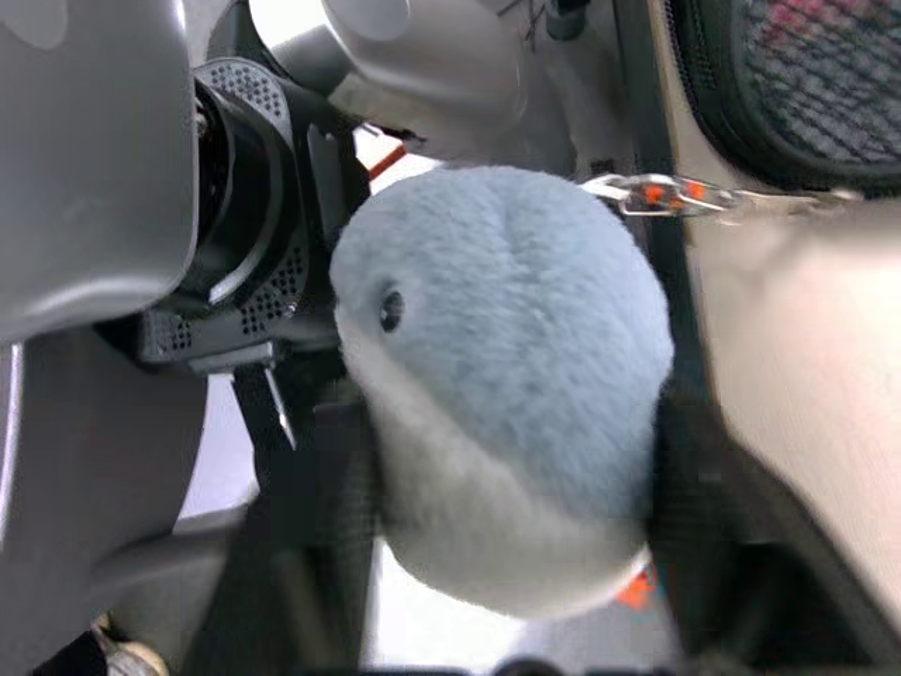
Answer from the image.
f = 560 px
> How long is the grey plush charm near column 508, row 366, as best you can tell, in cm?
7 cm
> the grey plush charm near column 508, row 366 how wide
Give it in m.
0.05 m
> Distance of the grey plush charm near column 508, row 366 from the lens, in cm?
7 cm
